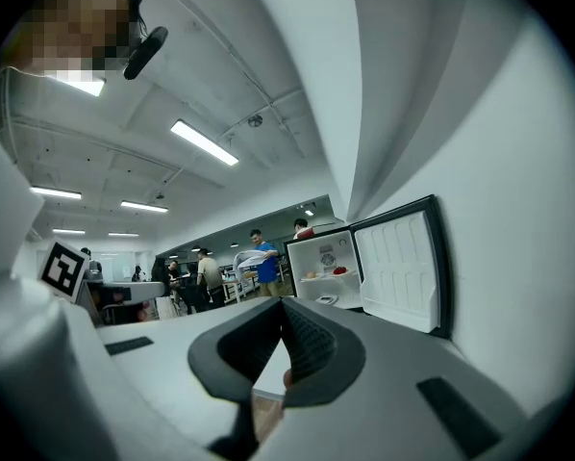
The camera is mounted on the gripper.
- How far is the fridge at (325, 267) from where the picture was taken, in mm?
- It's 966 mm away.
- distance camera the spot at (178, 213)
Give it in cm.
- Maybe 442.2 cm.
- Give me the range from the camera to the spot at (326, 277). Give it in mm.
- I'd estimate 800 mm.
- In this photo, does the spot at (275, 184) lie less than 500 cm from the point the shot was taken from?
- yes
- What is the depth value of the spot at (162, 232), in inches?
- I'd estimate 184.8 in.
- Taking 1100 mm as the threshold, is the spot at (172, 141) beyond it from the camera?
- yes
